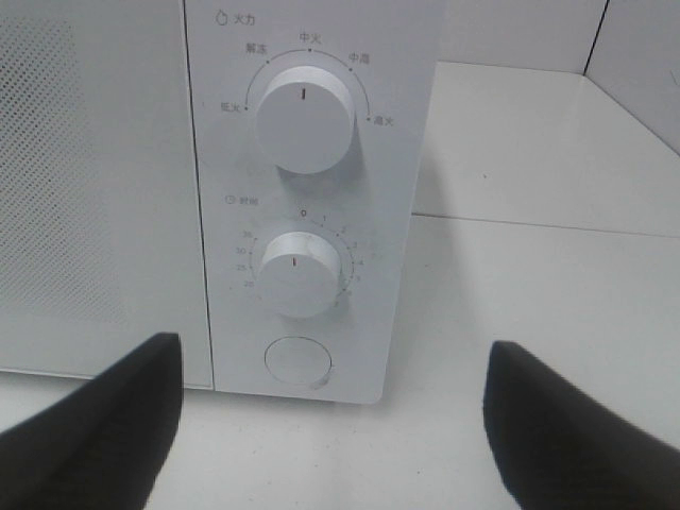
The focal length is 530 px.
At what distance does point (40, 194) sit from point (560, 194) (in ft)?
1.639

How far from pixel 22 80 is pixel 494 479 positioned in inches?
11.39

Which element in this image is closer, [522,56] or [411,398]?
[411,398]

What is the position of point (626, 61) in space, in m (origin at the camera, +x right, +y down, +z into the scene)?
(0.445, -0.272, 0.836)

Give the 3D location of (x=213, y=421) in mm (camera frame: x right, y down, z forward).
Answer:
(-72, 105, 301)

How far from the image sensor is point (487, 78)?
939mm

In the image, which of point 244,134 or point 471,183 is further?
point 471,183

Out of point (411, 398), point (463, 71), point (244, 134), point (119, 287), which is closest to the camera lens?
point (244, 134)

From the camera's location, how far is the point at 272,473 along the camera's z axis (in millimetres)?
278

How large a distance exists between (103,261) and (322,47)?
0.146m

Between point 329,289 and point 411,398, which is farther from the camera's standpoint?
point 411,398

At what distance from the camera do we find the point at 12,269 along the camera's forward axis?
258mm

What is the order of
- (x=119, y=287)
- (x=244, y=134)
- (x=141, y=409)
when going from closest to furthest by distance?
1. (x=141, y=409)
2. (x=244, y=134)
3. (x=119, y=287)

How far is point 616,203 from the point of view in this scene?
567 mm

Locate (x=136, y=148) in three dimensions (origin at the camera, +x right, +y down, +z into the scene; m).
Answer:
(-0.085, -0.036, 0.223)

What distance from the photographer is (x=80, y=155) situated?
226 millimetres

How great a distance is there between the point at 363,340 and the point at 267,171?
103 mm

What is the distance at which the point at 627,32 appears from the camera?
2.756ft

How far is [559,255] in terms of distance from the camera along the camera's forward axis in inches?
18.64

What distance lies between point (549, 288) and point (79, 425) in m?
0.408

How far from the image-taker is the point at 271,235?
241 millimetres

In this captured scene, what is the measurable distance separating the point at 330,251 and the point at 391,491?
132 millimetres

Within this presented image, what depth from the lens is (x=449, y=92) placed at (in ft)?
2.788
